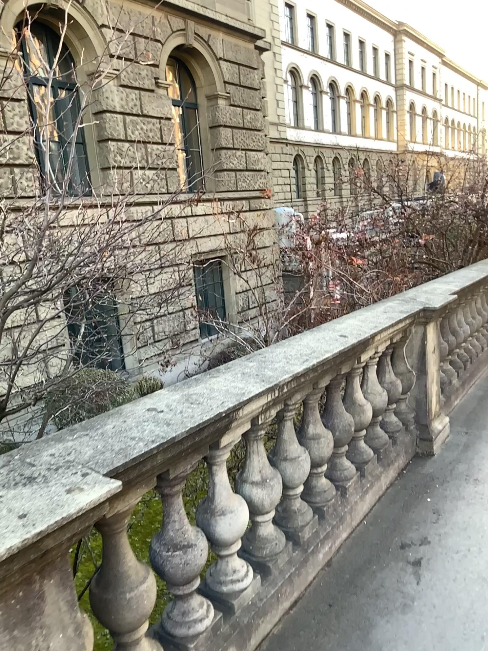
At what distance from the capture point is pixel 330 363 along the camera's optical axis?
8.12 ft

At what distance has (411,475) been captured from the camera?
3414mm

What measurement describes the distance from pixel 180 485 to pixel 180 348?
920 mm

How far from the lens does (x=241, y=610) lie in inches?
80.9

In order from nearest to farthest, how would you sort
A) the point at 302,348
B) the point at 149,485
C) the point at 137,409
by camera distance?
the point at 149,485 → the point at 137,409 → the point at 302,348

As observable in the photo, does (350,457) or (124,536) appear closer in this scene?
(124,536)

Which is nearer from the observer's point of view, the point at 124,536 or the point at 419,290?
the point at 124,536

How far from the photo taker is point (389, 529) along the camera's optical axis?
9.30 ft

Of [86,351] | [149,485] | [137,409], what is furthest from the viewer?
[86,351]

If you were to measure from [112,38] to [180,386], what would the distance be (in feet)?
4.17

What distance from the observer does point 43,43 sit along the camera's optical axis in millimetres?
1523

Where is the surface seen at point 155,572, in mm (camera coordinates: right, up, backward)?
(-295, -853, -1812)

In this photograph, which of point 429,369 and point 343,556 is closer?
point 343,556

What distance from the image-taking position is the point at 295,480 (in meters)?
2.46

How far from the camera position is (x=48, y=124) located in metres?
1.78

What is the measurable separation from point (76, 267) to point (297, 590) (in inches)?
64.8

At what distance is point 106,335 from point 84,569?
3.17 ft

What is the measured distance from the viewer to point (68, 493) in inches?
47.6

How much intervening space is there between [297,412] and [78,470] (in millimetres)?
1288

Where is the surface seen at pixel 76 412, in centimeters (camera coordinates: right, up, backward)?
(-59, -33, -192)

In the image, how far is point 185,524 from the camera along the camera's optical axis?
1.87 meters

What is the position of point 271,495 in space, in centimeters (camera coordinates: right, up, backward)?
(13, -78, -236)

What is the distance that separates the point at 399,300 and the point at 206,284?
1.74 meters
